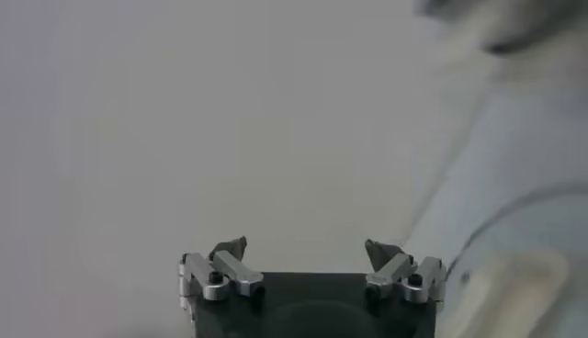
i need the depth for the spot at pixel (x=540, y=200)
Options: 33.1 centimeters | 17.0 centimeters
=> 33.1 centimeters
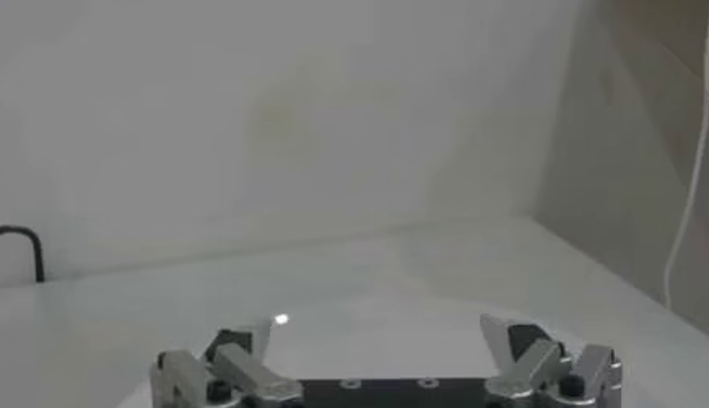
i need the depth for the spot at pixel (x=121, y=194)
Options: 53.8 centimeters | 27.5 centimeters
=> 53.8 centimeters
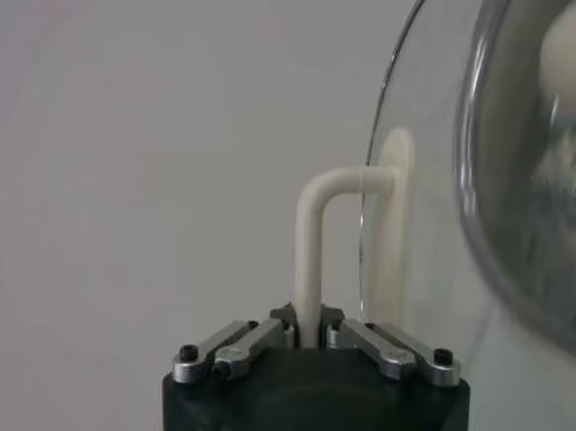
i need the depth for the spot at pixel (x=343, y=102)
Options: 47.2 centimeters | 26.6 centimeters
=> 47.2 centimeters
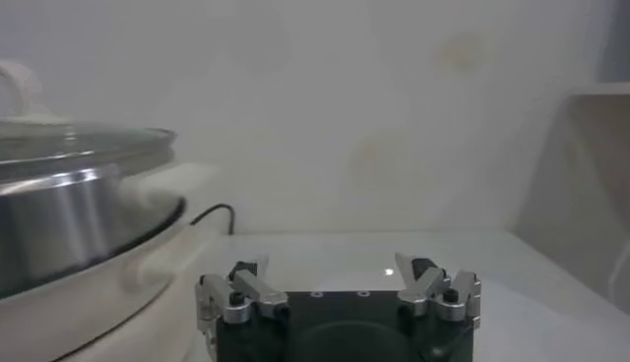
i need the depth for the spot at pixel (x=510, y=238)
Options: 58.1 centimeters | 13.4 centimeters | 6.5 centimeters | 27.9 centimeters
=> 58.1 centimeters
